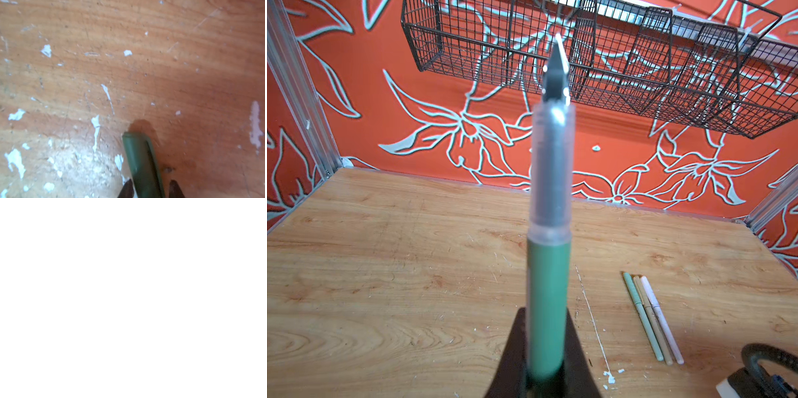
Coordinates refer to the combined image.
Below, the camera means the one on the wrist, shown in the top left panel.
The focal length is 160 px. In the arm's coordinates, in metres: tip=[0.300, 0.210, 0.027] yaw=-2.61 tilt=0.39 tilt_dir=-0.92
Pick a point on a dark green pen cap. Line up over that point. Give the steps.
Dark green pen cap: pixel (142, 163)
Spot straight below the gripper: (149, 187)
Offset right in the image: about -0.004 m
Offset up in the image: about 0.014 m
Image right, in the arm's axes = (cos(yaw), sin(yaw)) = (cos(-2.61), sin(-2.61)) = (-0.862, -0.507)
Image up, in the arm's axes = (-sin(yaw), cos(yaw)) = (0.507, -0.862)
Move = offset right * image right + offset up * image up = -0.004 * (-0.862, -0.507) + 0.014 * (0.507, -0.862) = (0.011, -0.010) m
New position = tip + move = (0.300, 0.210) + (0.011, -0.010) = (0.311, 0.200) m
Distance to move = sqrt(0.011^2 + (-0.010)^2) = 0.015 m
Lined up already (within 0.02 m)? 0.015 < 0.02, so yes
